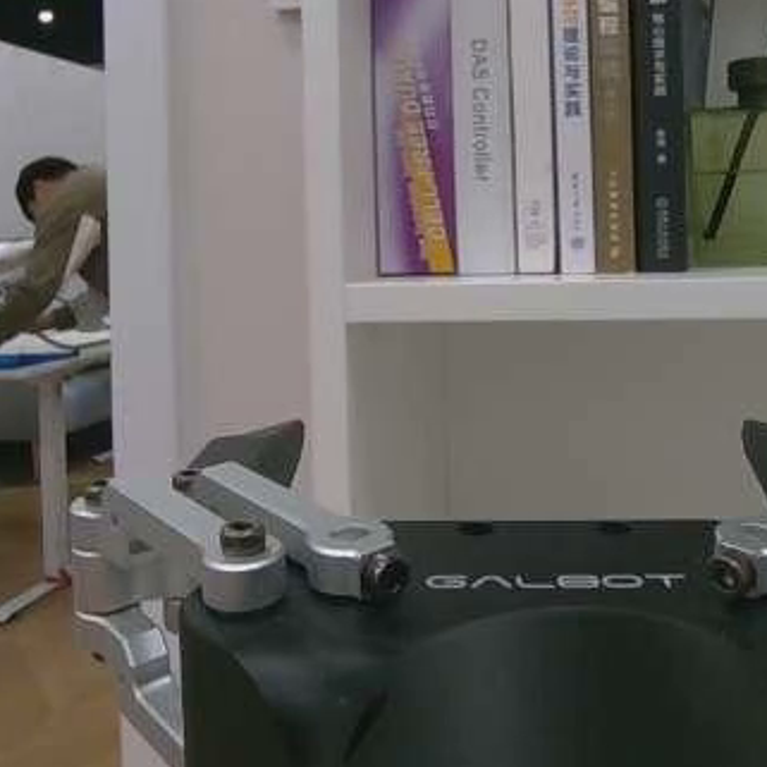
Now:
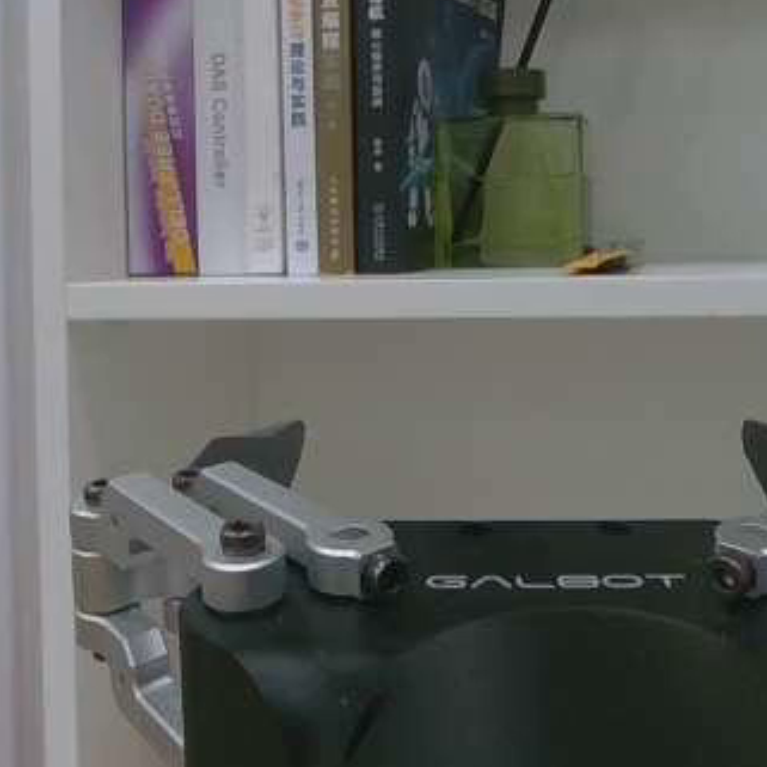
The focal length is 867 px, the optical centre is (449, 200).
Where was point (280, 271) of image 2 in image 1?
[553, 269]
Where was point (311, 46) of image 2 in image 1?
[586, 31]
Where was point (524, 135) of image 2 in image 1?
out of view
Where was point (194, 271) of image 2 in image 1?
[453, 270]
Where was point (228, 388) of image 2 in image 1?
[430, 393]
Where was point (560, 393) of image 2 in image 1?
out of view
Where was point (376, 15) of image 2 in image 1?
out of view
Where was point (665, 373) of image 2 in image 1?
out of view
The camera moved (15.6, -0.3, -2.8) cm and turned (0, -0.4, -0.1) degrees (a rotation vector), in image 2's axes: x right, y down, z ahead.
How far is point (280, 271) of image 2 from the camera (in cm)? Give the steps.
Same point in image 1: (553, 269)
Lens distortion: small
Without the rotation = (553, 269) rotated by (0, 0.4, 0.1) degrees = (559, 269)
Parallax in x = 559 − 280 = 279 px
Pixels from centre = 559 − 449 = 110 px
Depth = (focal length × move right − pixels from centre × move ahead) ÷ parallax = (867 × 15.6 − 110 × (-2.8)) ÷ 279 = (13525.2 − (-308)) ÷ 279 = 13833.2 ÷ 279 = 49.6 cm
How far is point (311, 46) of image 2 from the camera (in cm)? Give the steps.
Same point in image 1: (586, 31)
Lens distortion: small
Without the rotation = (586, 31) rotated by (0, 0.4, 0.1) degrees = (593, 31)
Parallax in x = 593 − 311 = 282 px
Pixels from centre = 593 − 449 = 144 px
Depth = (focal length × move right − pixels from centre × move ahead) ÷ parallax = (867 × 15.6 − 144 × (-2.8)) ÷ 282 = (13525.2 − (-403.2)) ÷ 282 = 13928.4 ÷ 282 = 49.4 cm
